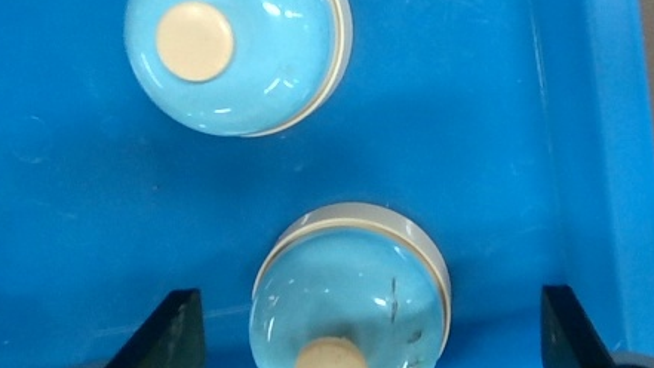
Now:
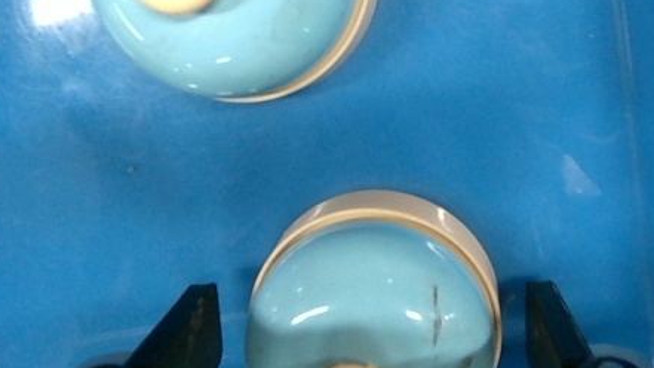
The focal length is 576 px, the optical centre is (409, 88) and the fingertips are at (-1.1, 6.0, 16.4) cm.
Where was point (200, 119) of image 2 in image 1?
[212, 147]
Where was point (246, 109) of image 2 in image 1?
[249, 139]
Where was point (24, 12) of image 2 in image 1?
[72, 64]
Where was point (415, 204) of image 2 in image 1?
[383, 214]
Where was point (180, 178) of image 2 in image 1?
[195, 194]
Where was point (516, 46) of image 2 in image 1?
[459, 70]
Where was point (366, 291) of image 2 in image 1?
[342, 283]
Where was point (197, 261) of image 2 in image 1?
[210, 260]
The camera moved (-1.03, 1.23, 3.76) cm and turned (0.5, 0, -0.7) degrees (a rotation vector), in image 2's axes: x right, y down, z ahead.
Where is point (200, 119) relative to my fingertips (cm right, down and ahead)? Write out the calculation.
In image 1: (212, 147)
Lens distortion: small
Without the rotation = (212, 147) rotated by (-0.5, 0, 0.7) degrees = (211, 150)
Disparity in y = 150 - 119 = 31 px
Pixels from centre = 150 - 88 = 62 px
Depth = (focal length * move down - pixels from centre * move ahead) / disparity = (576 * 1.23 - 62 * 3.76) / 31 = (708.48 - 233.12) / 31 = 475.36 / 31 = 15.3 cm
Right of the camera = (x - centre x) * depth / focal length = (200 - 409) * 15.3 / 576 = -5.6 cm
Down from the camera = (y - centre y) * depth / focal length = (119 - 88) * 15.3 / 576 = 0.8 cm
Offset = (right, down, depth) - fingertips = (-5.6, 0.8, 15.3) - (-1.1, 6.0, 16.4) = (-4.5, -5.2, -1.1) cm
Is that point where the fingertips would close? no
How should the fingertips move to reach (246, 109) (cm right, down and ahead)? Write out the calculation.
In image 1: (249, 139)
Lens distortion: small
Without the rotation = (249, 139) rotated by (-0.5, 0, 0.7) degrees = (248, 142)
Disparity in y = 142 - 109 = 33 px
Pixels from centre = 142 - 88 = 54 px
Depth = (focal length * move down - pixels from centre * move ahead) / disparity = (576 * 1.23 - 54 * 3.76) / 33 = (708.48 - 203.04) / 33 = 505.44 / 33 = 15.3 cm
Right of the camera = (x - centre x) * depth / focal length = (246 - 409) * 15.3 / 576 = -4.3 cm
Down from the camera = (y - centre y) * depth / focal length = (109 - 88) * 15.3 / 576 = 0.6 cm
Offset = (right, down, depth) - fingertips = (-4.3, 0.6, 15.3) - (-1.1, 6.0, 16.4) = (-3.2, -5.4, -1.1) cm
Is that point where the fingertips would close? no
